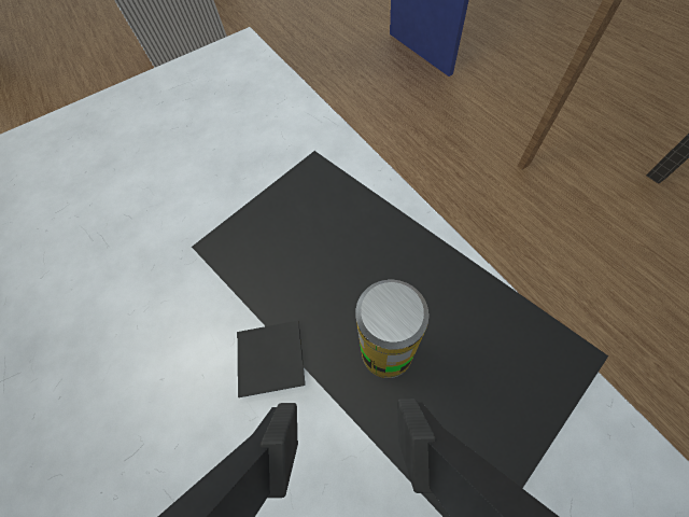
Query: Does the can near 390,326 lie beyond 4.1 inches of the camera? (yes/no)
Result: Yes
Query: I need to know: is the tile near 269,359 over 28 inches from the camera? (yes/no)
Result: No
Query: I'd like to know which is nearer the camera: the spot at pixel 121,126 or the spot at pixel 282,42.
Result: The spot at pixel 121,126
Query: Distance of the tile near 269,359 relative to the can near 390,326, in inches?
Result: 7.1 inches
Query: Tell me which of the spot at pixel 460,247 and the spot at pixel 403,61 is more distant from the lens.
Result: The spot at pixel 403,61
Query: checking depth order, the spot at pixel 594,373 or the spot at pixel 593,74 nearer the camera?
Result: The spot at pixel 594,373
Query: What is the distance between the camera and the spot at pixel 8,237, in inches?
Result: 19.0 inches
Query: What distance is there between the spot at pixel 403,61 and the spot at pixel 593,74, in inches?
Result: 41.6 inches
